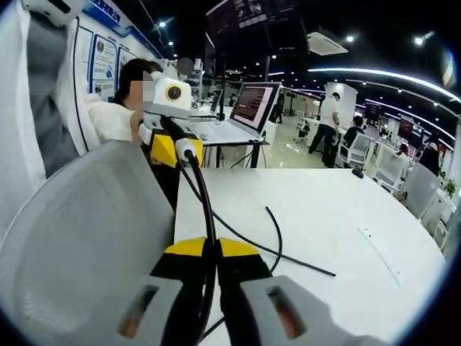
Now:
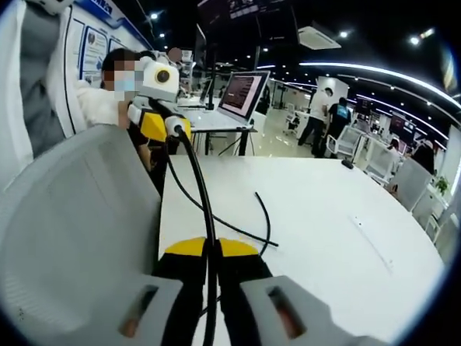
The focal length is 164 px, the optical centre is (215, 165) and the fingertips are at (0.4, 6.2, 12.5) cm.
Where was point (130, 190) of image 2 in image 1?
[145, 206]
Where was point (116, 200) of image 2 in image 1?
[130, 217]
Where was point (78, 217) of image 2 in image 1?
[93, 234]
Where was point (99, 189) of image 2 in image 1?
[113, 206]
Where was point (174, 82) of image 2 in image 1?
[186, 99]
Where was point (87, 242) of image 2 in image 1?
[102, 257]
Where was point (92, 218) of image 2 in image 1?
[106, 234]
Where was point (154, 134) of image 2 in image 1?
[164, 158]
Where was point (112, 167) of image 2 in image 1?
[126, 183]
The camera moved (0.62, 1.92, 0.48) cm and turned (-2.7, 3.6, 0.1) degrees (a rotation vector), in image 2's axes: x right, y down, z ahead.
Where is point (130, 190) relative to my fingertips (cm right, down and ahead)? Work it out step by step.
Match in image 1: (145, 206)
Lens distortion: too large to triangulate
Depth by eye: about 31.9 cm
Right of the camera: about -18.2 cm
Down from the camera: about 5.6 cm
Offset = (right, down, depth) - fingertips = (-18.2, 5.6, 31.9) - (0.4, 6.2, 12.5) = (-18.6, -0.6, 19.4) cm
Between the fingers? no
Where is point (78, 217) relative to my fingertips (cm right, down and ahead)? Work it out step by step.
Match in image 1: (93, 234)
Lens distortion: too large to triangulate
Depth by eye: about 16.9 cm
Right of the camera: about -20.0 cm
Down from the camera: about 7.7 cm
Offset = (right, down, depth) - fingertips = (-20.0, 7.7, 16.9) - (0.4, 6.2, 12.5) = (-20.4, 1.5, 4.4) cm
Between the fingers? no
